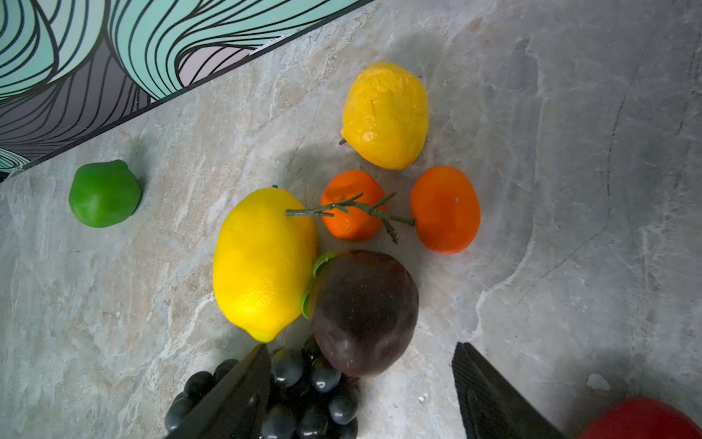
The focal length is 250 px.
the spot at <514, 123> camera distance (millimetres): 151
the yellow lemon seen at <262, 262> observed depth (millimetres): 144
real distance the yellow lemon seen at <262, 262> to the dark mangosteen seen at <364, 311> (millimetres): 69
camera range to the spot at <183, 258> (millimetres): 242
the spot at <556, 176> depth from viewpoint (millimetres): 140
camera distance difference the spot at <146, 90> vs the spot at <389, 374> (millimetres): 155
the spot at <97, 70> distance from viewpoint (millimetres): 289
